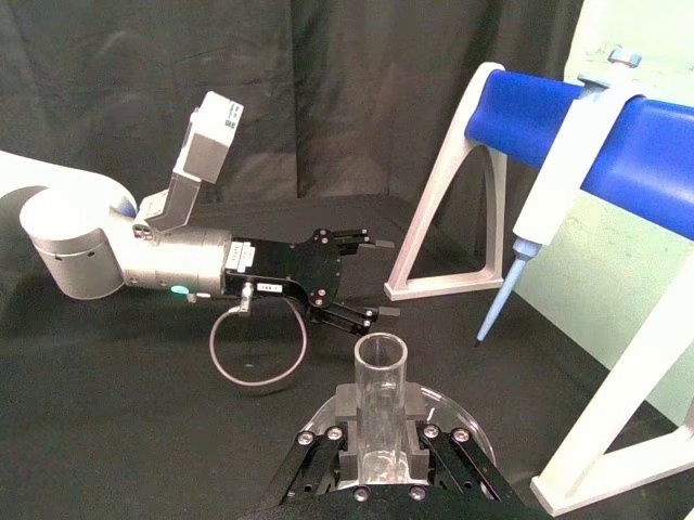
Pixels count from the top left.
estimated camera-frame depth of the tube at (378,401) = 14 centimeters
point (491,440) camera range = 37 centimeters
